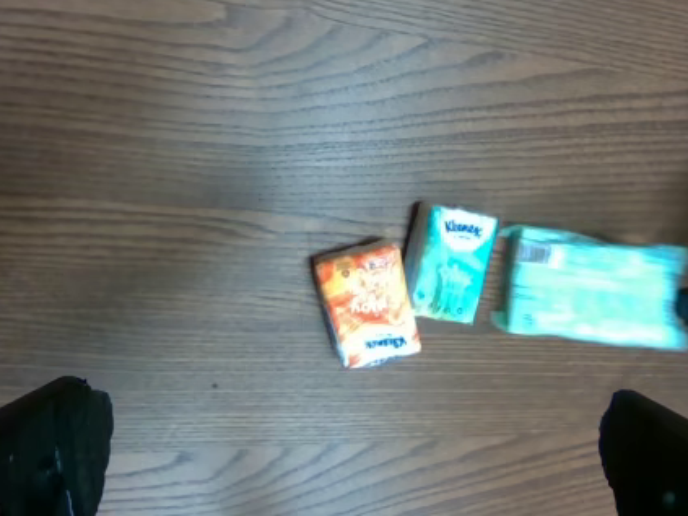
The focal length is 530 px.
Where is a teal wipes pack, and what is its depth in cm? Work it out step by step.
Pixel: (589, 288)
Edges: (589, 340), (600, 243)
Size in the image = √((600 − 589)² + (340 − 243)²) = 98 px
Physical size ≈ 7.0 cm
Depth = focal length × physical size / size in the image = 530 × 7.0 / 98 = 37.9 cm
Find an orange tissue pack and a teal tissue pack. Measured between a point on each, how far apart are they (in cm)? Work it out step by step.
Orange tissue pack: pixel (361, 287), depth ≈ 32.7 cm
Teal tissue pack: pixel (452, 240), depth ≈ 33.8 cm
Difference in the image plane ≈ 6.5 cm
Depth difference = 33.8 − 32.7 = 1.1 cm
Straight-line distance = √(difference in the image plane² + depth difference²) = √(6.5² + 1.1²) = 6.6 cm
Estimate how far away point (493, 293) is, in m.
0.39
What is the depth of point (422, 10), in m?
0.34
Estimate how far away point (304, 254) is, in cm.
34.5
